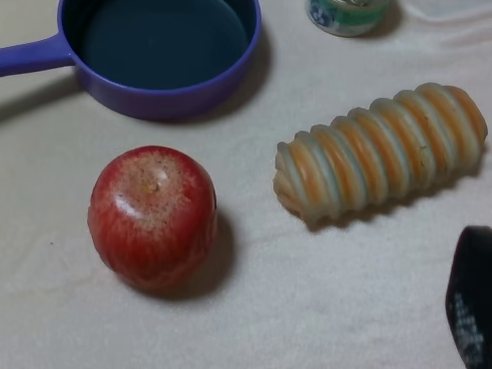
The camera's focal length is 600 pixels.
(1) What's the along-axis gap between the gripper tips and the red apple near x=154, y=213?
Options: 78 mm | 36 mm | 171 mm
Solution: 171 mm
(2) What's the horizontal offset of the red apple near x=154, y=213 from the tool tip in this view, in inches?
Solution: left 0.6 in
